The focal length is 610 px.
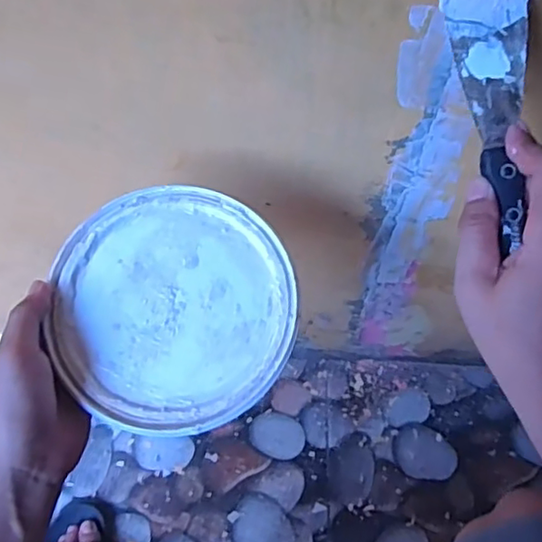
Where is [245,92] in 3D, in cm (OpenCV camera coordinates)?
(-2.0, -13.7, 46.5)

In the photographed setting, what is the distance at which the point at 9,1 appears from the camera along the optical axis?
39.2 cm

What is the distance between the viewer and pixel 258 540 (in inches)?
35.50

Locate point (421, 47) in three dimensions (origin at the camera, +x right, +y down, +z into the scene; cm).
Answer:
(10.1, -15.0, 40.5)

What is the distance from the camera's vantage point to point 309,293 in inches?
30.36

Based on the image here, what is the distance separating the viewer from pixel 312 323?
863 millimetres

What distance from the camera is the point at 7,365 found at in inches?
15.14

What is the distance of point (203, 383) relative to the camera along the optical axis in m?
0.428

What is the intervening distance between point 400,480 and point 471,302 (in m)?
0.680

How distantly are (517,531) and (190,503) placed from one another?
46.9 centimetres

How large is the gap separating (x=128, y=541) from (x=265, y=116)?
2.281 ft

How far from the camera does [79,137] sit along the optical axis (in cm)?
52.1

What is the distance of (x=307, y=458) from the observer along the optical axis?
0.948 metres

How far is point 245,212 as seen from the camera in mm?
460

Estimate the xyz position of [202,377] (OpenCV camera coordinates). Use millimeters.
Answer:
(-48, 75, 430)

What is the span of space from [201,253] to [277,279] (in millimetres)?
61

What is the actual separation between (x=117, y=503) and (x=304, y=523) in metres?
0.288

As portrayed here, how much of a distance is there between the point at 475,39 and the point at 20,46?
305 mm

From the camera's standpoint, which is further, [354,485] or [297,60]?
[354,485]

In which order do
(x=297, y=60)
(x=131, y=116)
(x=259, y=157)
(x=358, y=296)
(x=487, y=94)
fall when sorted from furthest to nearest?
(x=358, y=296) → (x=259, y=157) → (x=131, y=116) → (x=297, y=60) → (x=487, y=94)

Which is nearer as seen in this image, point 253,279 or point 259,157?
point 253,279

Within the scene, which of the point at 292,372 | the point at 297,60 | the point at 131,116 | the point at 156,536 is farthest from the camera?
the point at 292,372

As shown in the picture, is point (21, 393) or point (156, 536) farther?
point (156, 536)
